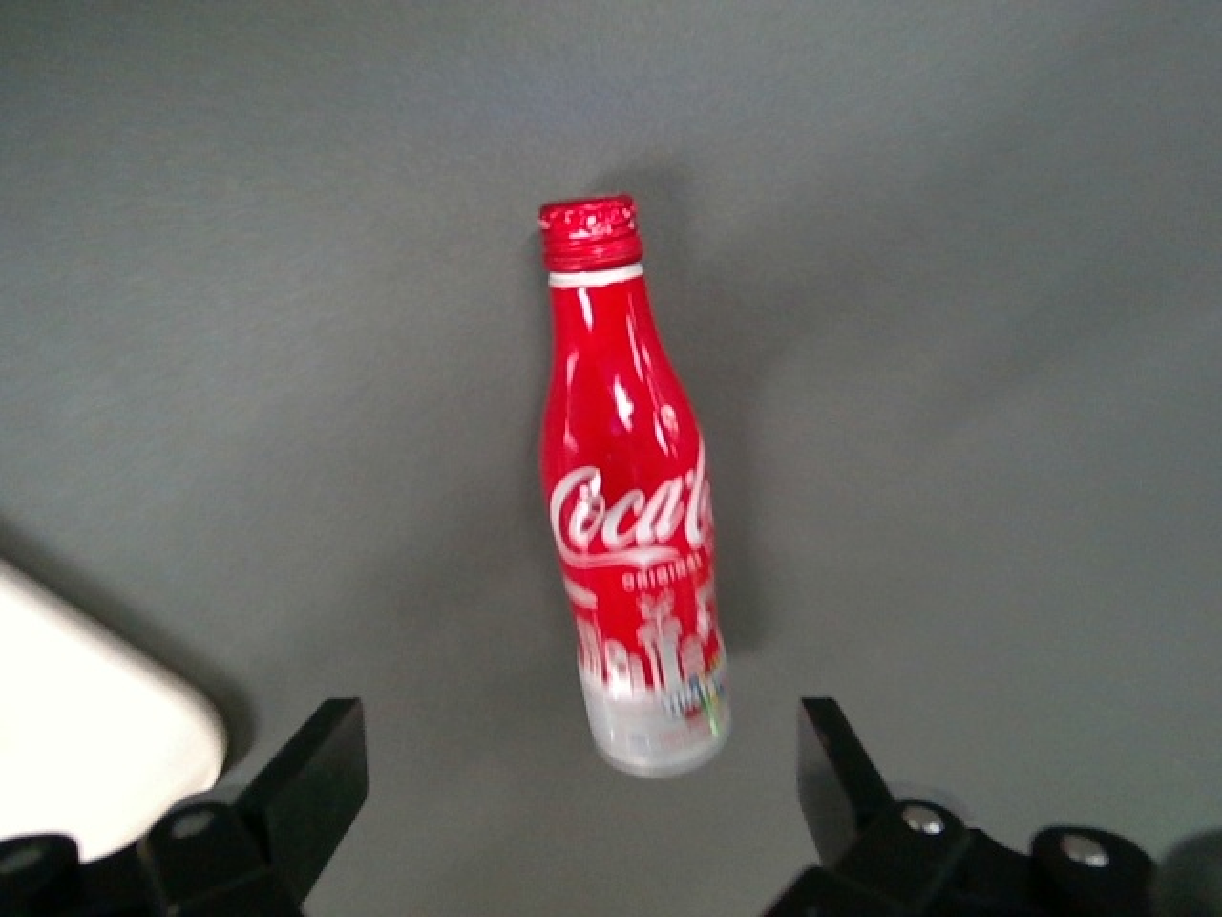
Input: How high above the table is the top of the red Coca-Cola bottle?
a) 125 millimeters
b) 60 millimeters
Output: b) 60 millimeters
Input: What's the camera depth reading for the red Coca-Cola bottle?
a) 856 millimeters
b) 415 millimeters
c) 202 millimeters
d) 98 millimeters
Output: c) 202 millimeters
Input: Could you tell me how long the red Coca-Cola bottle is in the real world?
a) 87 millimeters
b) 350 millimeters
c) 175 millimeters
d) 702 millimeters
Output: c) 175 millimeters
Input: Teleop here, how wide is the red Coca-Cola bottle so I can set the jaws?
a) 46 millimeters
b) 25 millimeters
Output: a) 46 millimeters
